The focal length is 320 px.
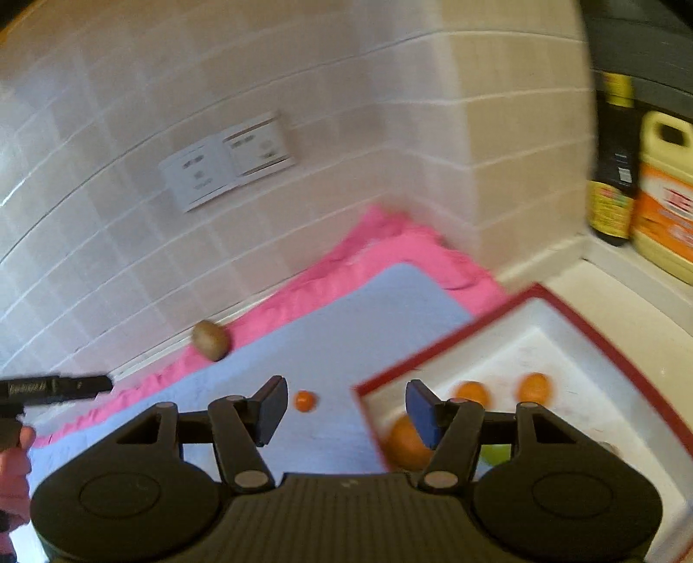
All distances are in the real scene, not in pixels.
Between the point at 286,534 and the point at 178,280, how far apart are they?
19.35 inches

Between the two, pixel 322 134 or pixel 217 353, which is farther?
pixel 217 353

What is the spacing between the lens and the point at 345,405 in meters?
0.353

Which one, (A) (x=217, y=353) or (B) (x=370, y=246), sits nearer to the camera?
(A) (x=217, y=353)

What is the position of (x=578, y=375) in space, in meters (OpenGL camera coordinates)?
(0.236, -0.072, -0.264)

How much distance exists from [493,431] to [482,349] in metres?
0.256

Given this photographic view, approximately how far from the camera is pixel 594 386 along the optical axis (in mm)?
247

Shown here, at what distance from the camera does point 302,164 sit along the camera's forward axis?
43.4 cm

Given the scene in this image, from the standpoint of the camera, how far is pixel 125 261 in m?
0.403

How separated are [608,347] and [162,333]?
24.10 inches

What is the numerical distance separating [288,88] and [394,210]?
0.262m

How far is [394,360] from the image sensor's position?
14.83 inches

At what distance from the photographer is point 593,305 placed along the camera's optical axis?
1.221 ft

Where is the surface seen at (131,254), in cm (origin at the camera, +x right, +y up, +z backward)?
(-32.4, 7.5, -40.3)

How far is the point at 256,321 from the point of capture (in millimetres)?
497

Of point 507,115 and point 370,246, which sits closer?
point 507,115

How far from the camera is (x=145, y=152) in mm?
338

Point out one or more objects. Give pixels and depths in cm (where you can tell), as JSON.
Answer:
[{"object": "dark sauce bottle", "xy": [613, 173]}, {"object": "small orange", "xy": [306, 401], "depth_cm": 35.2}, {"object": "yellow jug", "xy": [667, 191]}]
